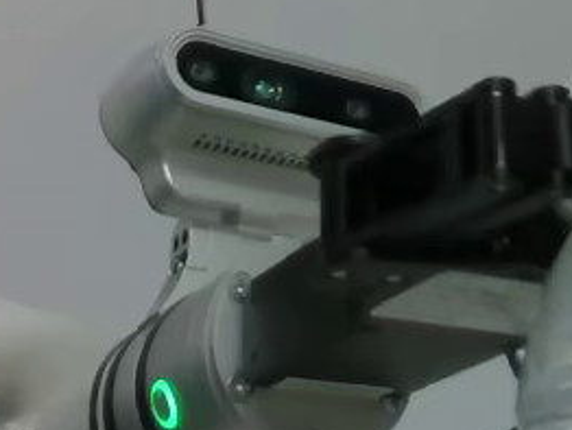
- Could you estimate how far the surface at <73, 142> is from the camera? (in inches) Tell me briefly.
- It's 29.9 inches away.
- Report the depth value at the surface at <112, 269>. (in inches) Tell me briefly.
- About 30.4 inches from the camera.
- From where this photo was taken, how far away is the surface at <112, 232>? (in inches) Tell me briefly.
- Estimated at 30.3 inches.
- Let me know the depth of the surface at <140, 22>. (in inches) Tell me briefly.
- Depth: 29.7 inches.
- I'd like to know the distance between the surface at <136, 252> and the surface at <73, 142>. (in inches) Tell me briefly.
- About 2.8 inches.
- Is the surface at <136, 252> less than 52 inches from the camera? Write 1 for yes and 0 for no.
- 1
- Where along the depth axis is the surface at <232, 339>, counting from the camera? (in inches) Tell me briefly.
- I'd estimate 13.6 inches.
